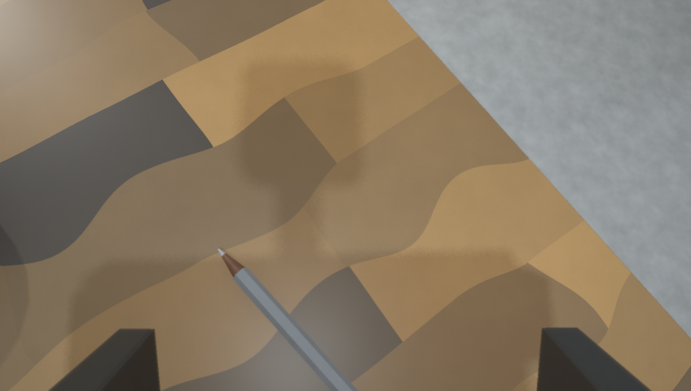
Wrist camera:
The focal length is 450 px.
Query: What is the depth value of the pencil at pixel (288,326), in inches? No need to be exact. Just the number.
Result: 8
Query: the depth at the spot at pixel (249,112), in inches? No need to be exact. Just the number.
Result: 10
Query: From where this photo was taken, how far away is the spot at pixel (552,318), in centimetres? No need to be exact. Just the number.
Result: 24
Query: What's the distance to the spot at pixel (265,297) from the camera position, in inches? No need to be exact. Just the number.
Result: 8
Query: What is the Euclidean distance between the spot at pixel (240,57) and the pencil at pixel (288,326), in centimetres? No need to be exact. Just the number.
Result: 16
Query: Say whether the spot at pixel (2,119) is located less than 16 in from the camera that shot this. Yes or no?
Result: Yes.
